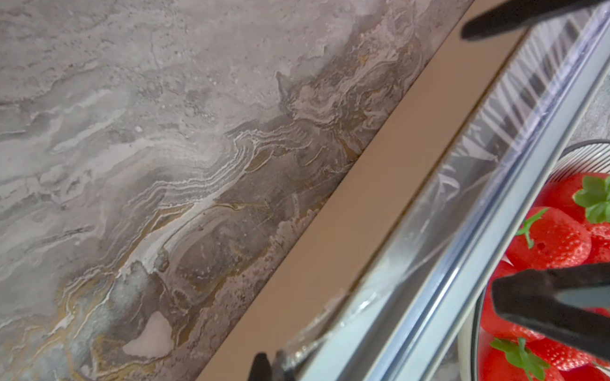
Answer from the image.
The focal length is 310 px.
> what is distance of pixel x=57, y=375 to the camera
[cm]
Roughly 12.3 centimetres
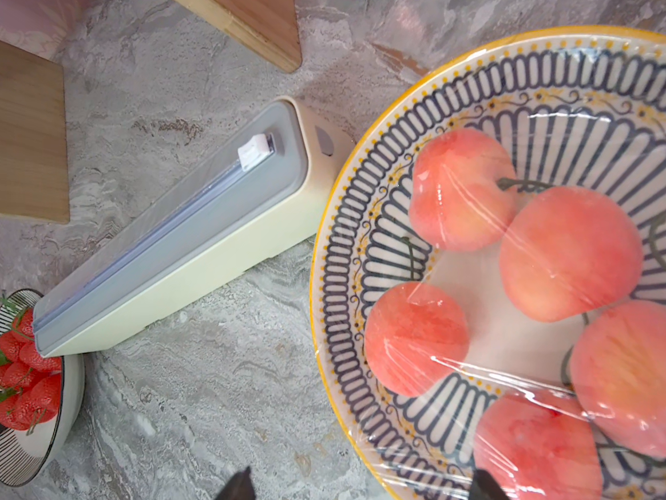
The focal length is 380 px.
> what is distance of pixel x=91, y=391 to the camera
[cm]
Roughly 44.5 centimetres
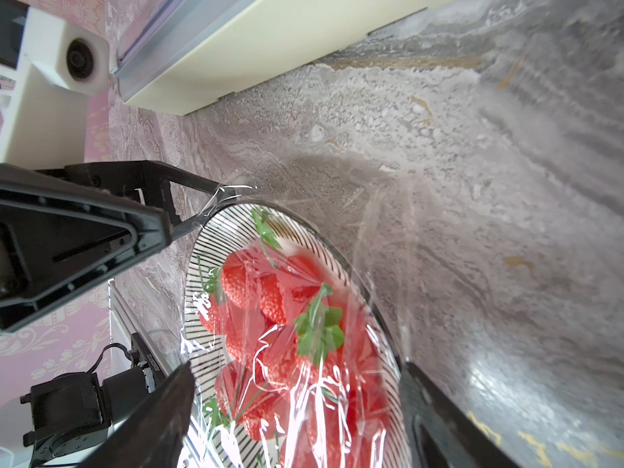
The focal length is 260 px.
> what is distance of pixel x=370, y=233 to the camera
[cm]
Roughly 15.1 centimetres
